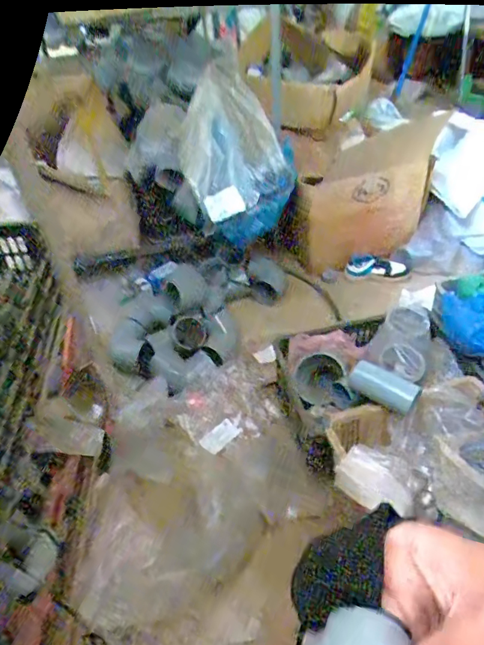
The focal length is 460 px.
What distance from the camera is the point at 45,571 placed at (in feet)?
2.75

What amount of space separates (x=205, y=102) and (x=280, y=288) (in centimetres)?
60.3

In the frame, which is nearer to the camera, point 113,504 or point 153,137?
point 113,504

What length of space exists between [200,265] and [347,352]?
61.5cm

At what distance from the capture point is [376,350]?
115.2 cm

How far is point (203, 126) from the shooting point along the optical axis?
4.261 feet

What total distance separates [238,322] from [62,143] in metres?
0.81

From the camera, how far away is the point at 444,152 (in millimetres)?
1600

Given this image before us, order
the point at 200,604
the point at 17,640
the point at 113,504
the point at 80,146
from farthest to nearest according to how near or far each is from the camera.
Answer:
the point at 80,146 → the point at 113,504 → the point at 200,604 → the point at 17,640

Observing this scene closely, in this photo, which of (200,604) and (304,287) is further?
(304,287)

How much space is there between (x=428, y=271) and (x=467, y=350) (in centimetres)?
54.7

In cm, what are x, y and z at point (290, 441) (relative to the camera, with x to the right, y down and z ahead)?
(11.4, 27.7, 108.0)

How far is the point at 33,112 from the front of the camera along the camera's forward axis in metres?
1.40

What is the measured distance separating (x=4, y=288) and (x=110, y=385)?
0.32 meters

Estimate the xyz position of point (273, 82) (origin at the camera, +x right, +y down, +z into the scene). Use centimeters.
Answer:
(12.1, -92.4, 178.2)

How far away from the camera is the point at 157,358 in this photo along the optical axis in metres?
1.29

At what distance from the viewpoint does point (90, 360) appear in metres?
1.12

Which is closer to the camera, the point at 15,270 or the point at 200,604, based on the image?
the point at 200,604

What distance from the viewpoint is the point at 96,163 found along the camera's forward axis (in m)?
1.51

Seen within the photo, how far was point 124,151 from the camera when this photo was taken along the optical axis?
151.9cm

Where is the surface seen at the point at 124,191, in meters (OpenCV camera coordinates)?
(-0.366, -0.409, 1.443)

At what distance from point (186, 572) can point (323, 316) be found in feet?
2.93

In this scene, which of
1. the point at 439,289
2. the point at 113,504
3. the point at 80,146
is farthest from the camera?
the point at 80,146
